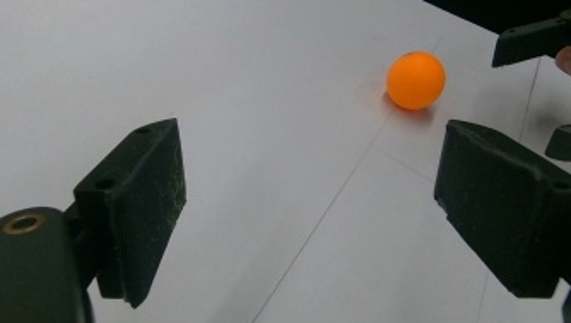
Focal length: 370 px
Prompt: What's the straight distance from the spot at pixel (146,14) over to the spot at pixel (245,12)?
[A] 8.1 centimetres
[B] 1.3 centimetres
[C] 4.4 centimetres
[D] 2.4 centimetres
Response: A

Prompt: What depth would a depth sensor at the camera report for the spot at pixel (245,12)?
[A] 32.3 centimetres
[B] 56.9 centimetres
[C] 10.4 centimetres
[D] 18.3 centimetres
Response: A

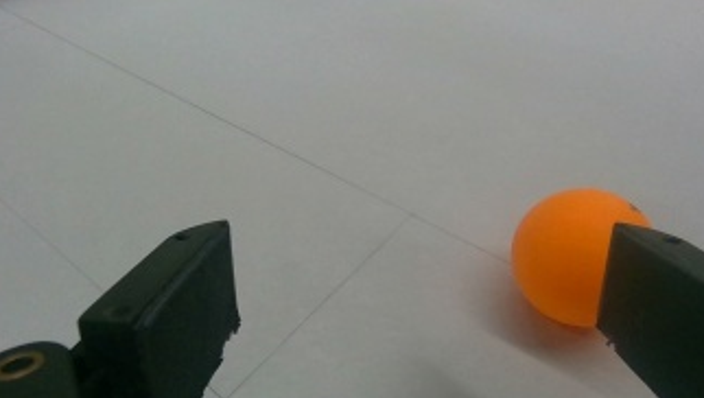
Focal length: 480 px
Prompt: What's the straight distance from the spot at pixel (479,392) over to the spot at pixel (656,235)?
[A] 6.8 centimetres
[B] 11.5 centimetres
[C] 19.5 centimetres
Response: A

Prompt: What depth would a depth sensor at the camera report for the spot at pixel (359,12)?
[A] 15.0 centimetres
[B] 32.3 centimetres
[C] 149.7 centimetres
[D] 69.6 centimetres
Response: B

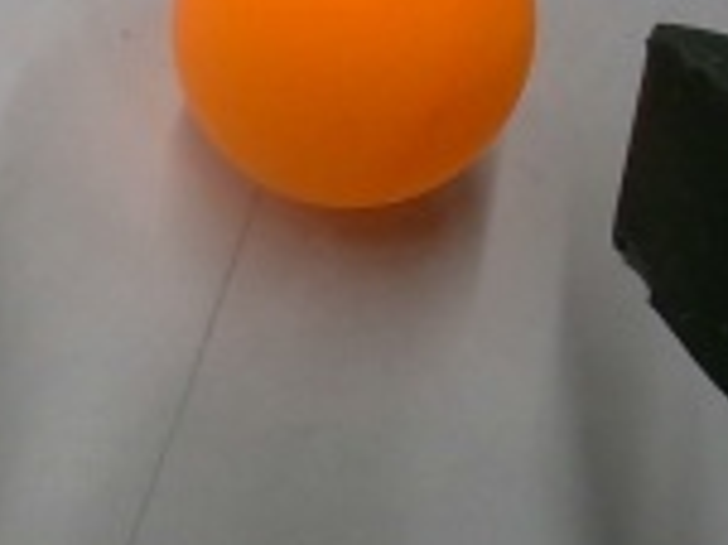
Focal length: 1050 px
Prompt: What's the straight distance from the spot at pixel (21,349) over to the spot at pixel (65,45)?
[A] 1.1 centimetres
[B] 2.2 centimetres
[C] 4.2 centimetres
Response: C

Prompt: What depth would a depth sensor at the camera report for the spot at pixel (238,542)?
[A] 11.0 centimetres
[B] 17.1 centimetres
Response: A

